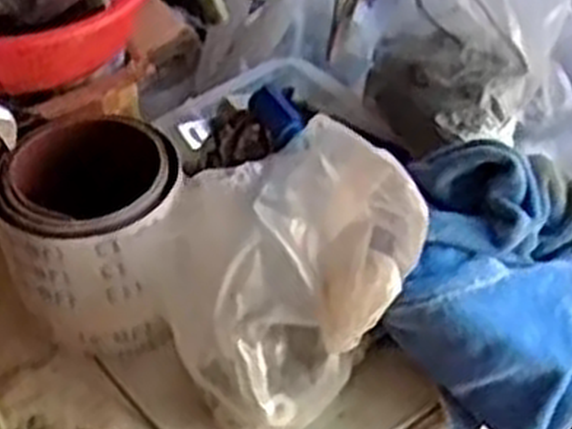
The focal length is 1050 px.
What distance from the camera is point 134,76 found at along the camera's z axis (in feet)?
2.237

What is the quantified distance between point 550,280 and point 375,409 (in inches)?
4.64

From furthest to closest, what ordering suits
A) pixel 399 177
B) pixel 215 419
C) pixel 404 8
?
pixel 404 8, pixel 215 419, pixel 399 177

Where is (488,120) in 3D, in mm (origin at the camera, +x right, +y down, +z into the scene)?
(119, -56, 623)

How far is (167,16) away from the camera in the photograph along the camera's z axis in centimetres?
69.1

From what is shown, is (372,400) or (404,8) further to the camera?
(404,8)

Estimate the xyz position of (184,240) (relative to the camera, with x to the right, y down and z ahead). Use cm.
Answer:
(-5.2, 1.3, 54.5)

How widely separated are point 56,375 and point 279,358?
0.141 metres

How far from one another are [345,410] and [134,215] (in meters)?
0.157

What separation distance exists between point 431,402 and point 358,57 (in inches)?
10.91

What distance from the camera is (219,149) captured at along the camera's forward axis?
0.683 m

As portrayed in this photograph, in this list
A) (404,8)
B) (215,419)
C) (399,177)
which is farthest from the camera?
(404,8)

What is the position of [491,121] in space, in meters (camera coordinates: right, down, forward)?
(0.122, -0.055, 0.625)

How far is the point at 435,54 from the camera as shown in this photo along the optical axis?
24.84 inches

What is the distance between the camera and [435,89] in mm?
622

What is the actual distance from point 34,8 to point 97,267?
0.167m

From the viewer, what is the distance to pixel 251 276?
52.3cm

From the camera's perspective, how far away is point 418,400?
1.898ft

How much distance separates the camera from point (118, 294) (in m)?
0.575

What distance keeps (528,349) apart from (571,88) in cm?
20.1

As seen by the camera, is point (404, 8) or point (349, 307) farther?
point (404, 8)

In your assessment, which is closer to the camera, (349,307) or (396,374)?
(349,307)

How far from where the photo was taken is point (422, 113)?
0.629m
